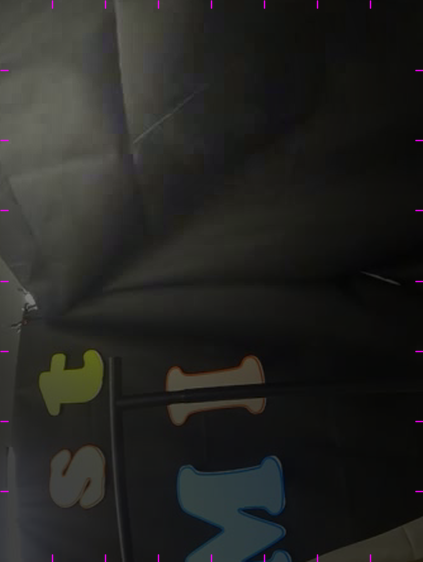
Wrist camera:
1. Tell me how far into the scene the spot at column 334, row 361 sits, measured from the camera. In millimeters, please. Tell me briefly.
Roughly 1169 millimeters from the viewpoint.
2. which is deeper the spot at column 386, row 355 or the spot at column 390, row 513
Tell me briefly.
The more distant is the spot at column 386, row 355.
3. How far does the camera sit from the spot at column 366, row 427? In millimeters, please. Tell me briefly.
The depth is 1052 millimeters.
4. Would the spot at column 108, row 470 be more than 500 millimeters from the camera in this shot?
yes
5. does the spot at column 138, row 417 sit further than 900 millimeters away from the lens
yes
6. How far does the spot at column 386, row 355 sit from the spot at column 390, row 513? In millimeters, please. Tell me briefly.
Roughly 503 millimeters in a straight line.
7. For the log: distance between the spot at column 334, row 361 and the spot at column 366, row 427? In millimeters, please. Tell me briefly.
Approximately 231 millimeters.
